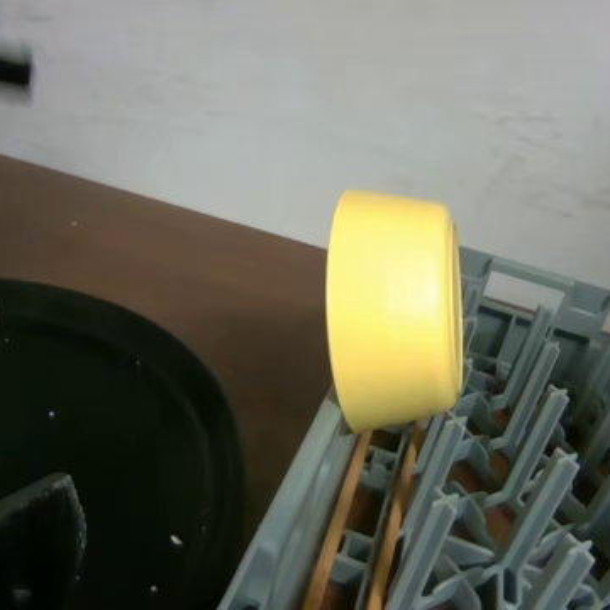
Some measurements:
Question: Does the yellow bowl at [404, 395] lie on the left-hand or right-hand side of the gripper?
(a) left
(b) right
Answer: (b)

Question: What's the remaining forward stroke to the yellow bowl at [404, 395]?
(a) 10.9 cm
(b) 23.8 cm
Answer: (a)

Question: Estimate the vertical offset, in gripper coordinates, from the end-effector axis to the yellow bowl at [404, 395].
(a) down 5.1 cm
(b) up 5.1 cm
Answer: (a)

